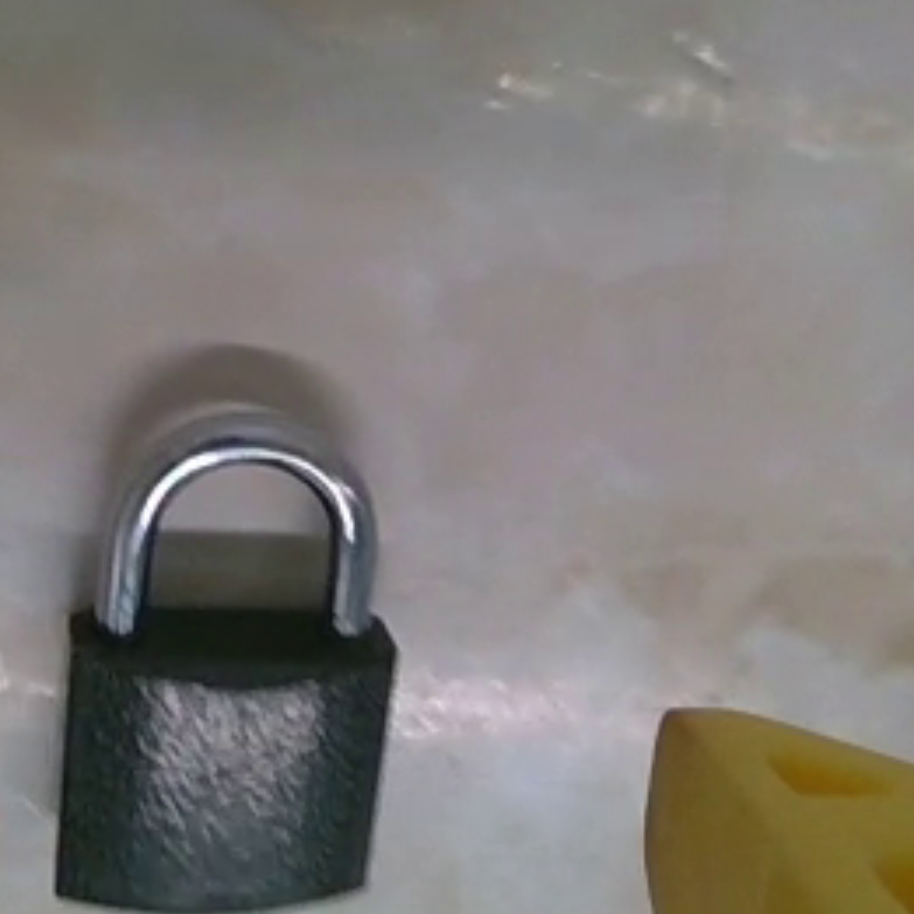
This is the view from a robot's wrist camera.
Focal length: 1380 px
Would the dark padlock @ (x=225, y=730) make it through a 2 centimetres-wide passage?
no
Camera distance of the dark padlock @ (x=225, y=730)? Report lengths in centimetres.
13.1 centimetres
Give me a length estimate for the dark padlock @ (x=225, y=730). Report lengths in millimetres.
50 millimetres
